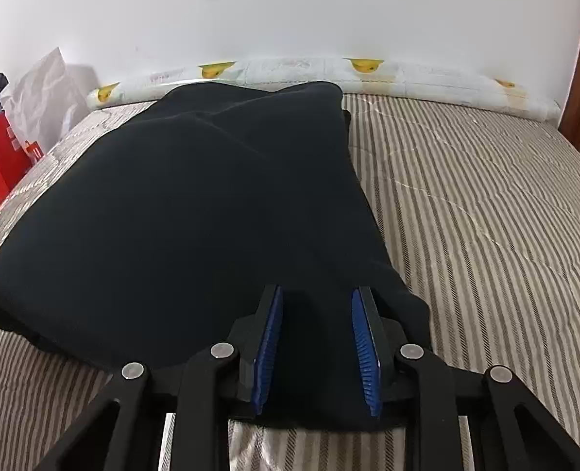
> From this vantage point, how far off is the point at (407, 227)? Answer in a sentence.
Looking through the camera, the point at (407, 227) is about 24.1 cm away.
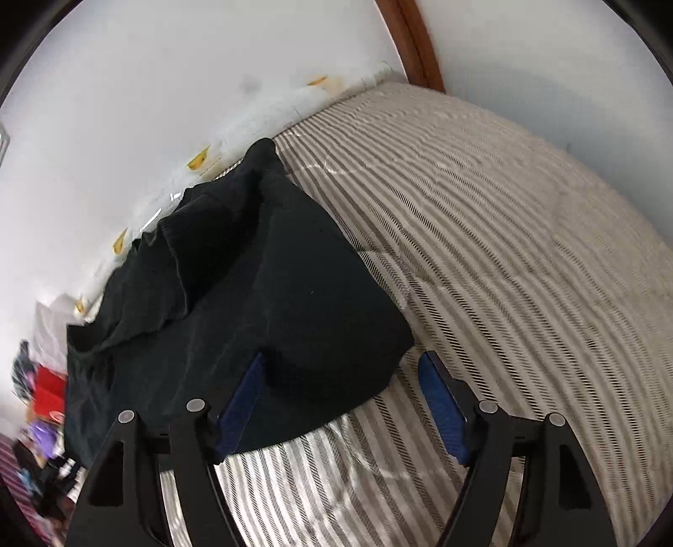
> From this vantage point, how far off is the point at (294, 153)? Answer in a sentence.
Looking through the camera, the point at (294, 153) is about 31.1 cm away.
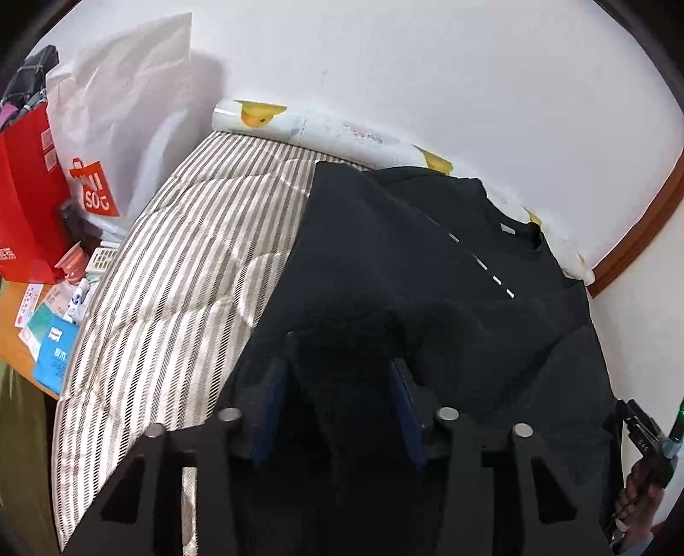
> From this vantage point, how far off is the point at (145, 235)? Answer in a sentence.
Looking through the camera, the point at (145, 235) is about 15.5 cm away.
